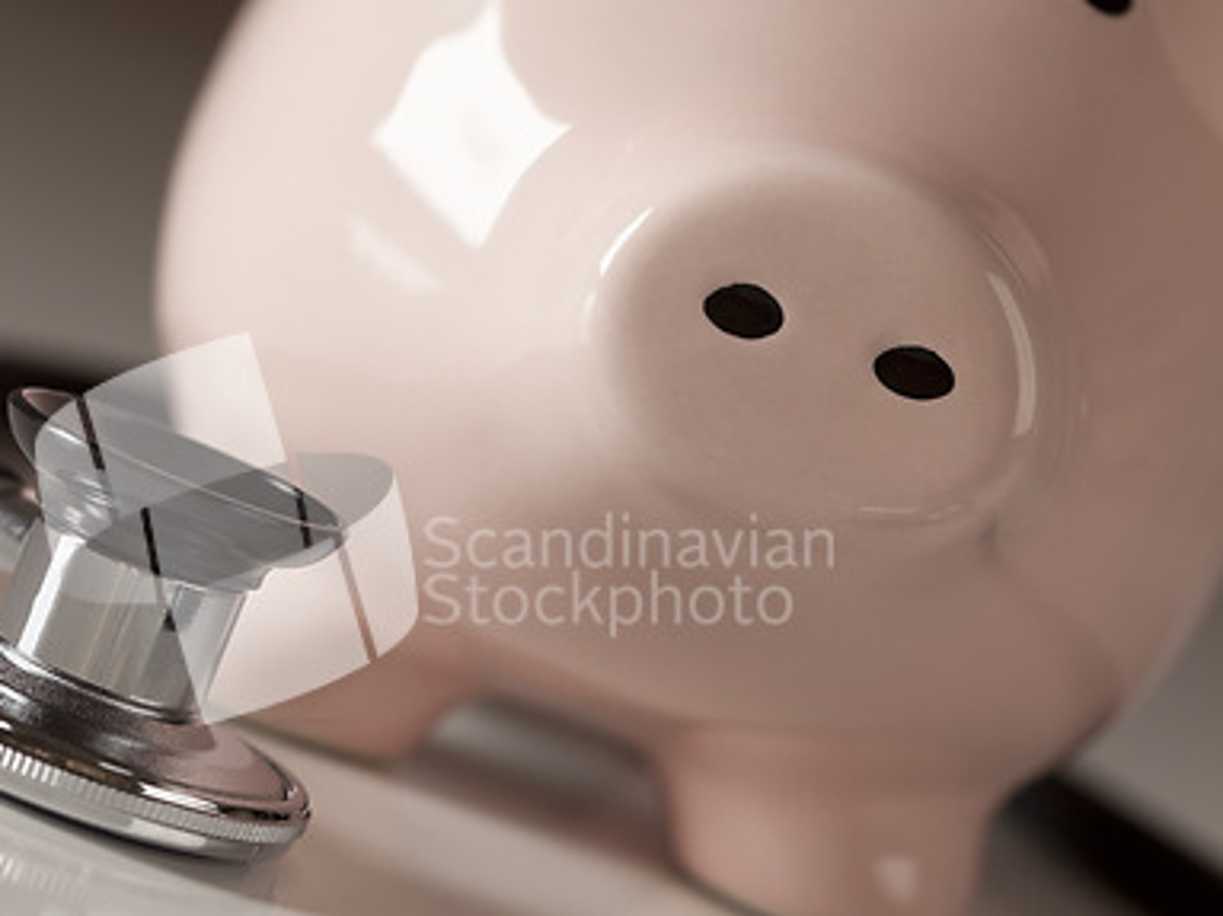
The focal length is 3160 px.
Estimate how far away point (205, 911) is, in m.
0.284
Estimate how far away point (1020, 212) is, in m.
0.308
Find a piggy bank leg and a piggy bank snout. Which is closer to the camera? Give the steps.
Piggy bank leg: at (831, 834), depth ~ 34.4 cm
Piggy bank snout: at (819, 343), depth ~ 30.3 cm
Depths: 30.3 < 34.4
Closer to the camera: piggy bank snout
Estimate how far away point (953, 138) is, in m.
0.307
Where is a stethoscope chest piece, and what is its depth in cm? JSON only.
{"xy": [65, 735], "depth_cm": 28.6}
